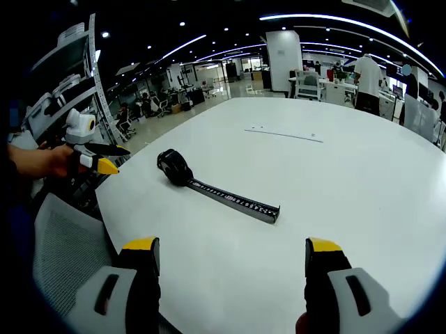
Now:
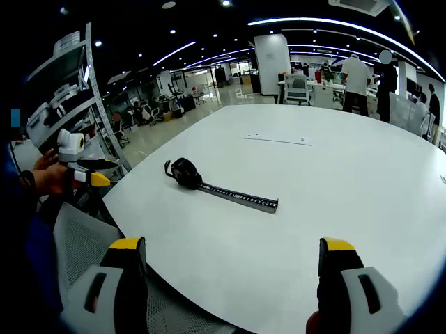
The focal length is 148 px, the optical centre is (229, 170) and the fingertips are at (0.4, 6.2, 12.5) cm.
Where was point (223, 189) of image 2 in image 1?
[214, 188]
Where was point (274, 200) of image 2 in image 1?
[274, 206]
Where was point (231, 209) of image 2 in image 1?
[221, 213]
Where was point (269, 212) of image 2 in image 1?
[268, 222]
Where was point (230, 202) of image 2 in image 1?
[222, 205]
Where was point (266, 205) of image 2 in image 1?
[264, 213]
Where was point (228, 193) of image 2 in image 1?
[220, 194]
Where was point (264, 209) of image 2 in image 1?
[262, 217]
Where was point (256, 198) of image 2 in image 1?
[253, 203]
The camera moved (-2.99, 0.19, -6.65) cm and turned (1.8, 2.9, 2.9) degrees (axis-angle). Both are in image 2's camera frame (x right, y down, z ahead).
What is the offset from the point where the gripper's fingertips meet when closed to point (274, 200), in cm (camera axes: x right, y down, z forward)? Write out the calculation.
Same point in image 1: (274, 206)
Lens distortion: small
Corrected for the turn = (274, 206) rotated by (-1.8, -2.9, -2.9) degrees = (268, 208)
Shift in y = 208 - 200 = 8 px, too small to triangulate
Depth ~ 31.8 cm
Right of the camera ~ 10.1 cm
Down from the camera ~ 6.6 cm
Offset = (right, down, depth) - fingertips = (10.1, 6.6, 31.8) - (0.4, 6.2, 12.5) = (9.7, 0.4, 19.3) cm
Between the fingers? no
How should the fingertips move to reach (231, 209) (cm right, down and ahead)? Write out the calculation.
Same point in image 1: (221, 213)
Lens distortion: small
Corrected for the turn = (221, 213) rotated by (-1.8, -2.9, -2.9) degrees = (216, 219)
Shift in x = 216 - 231 = -15 px
Pixels from centre = 216 - 229 = -13 px
Depth = (focal length * move right - pixels from centre * move ahead) / shift = (148 * (-2.99) - (-13) * (-6.65)) / (-15) = (-442.52 - 86.45) / (-15) = -528.97 / (-15) = 35.3 cm
Right of the camera = (x - centre x) * depth / focal length = (231 - 229) * 35.3 / 148 = 0.5 cm
Down from the camera = (y - centre y) * depth / focal length = (209 - 170) * 35.3 / 148 = 9.3 cm
Offset = (right, down, depth) - fingertips = (0.5, 9.3, 35.3) - (0.4, 6.2, 12.5) = (0.1, 3.1, 22.8) cm
Between the fingers? no
